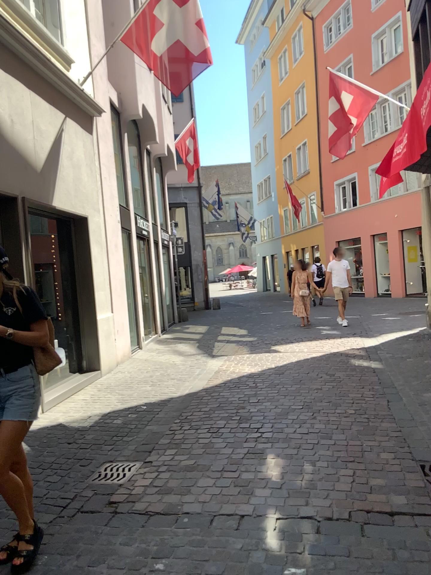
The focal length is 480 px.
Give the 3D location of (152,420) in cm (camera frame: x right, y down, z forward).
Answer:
(-63, 132, 470)

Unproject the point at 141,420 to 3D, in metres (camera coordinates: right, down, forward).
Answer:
(-0.74, 1.33, 4.72)

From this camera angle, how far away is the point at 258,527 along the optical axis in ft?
8.47

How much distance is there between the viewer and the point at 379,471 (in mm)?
3238

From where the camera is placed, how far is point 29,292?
2578 mm

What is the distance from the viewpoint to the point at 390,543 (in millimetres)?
2371

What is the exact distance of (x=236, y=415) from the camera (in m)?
4.59

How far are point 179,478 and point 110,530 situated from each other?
690 mm

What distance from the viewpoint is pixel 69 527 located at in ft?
9.18

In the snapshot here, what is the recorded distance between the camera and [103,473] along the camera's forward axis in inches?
137

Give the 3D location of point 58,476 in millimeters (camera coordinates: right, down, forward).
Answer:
(-1163, 1400, 3506)

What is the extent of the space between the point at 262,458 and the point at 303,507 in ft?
2.57

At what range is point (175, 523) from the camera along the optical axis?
2.71m

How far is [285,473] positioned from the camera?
3240 millimetres
